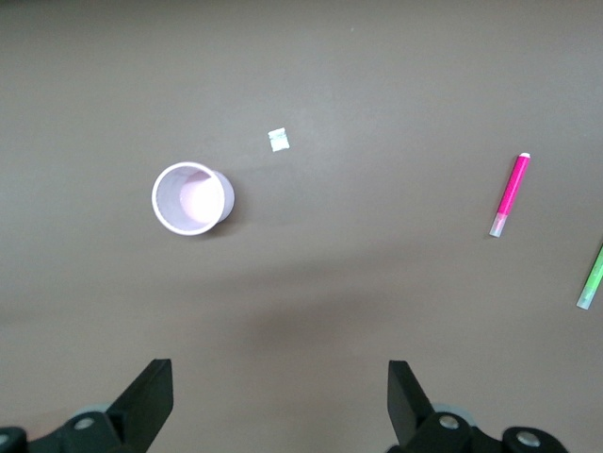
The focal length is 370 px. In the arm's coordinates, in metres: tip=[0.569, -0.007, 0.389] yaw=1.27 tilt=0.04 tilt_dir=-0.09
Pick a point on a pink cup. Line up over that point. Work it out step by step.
Pink cup: at (191, 197)
Going straight down, the gripper lands at: (295, 238)
Offset right in the image ≈ -0.151 m
Offset up in the image ≈ 0.065 m
Image right, in the arm's axes = (cos(yaw), sin(yaw)) = (cos(1.27), sin(1.27)) = (0.296, 0.955)
Image up, in the arm's axes = (-sin(yaw), cos(yaw)) = (-0.955, 0.296)
Move = offset right · image right + offset up · image up = -0.151 · (0.296, 0.955) + 0.065 · (-0.955, 0.296) = (-0.107, -0.125) m
Goal = tip + move = (0.569, -0.007) + (-0.107, -0.125) = (0.462, -0.132) m
Length of the move = √((-0.107)² + (-0.125)²) = 0.165 m
Lined up before moving (within 0.02 m)? 0.165 ≥ 0.02, so no
